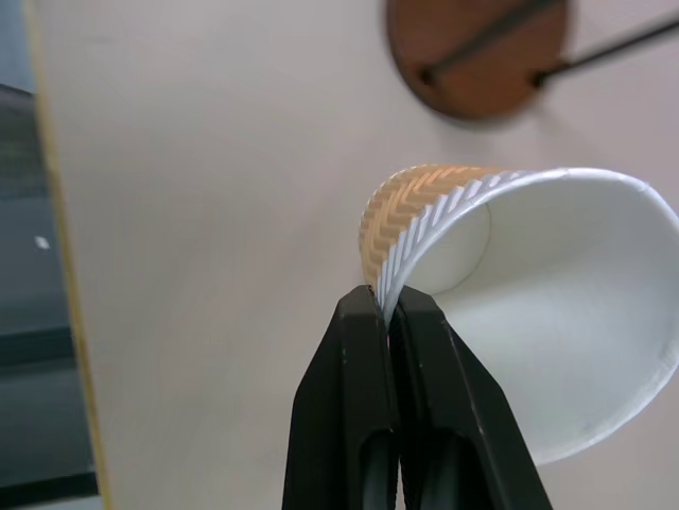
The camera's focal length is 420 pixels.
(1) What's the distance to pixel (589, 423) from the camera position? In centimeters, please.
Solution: About 9.4 centimeters from the camera.
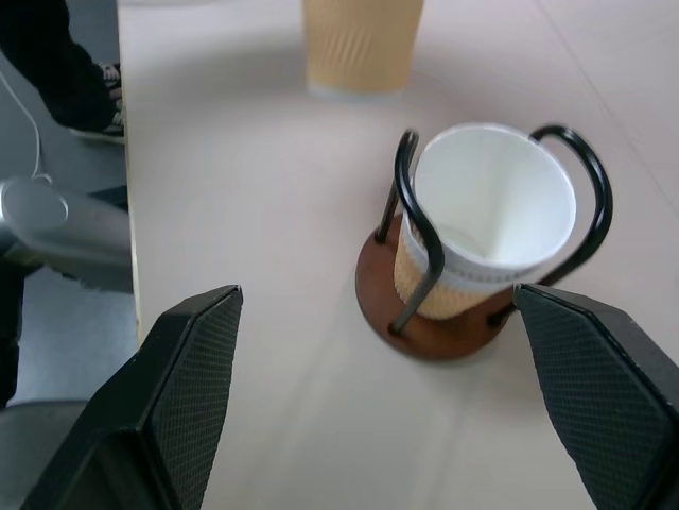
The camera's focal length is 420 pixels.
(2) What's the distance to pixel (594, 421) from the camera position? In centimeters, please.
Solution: About 7.3 centimeters from the camera.
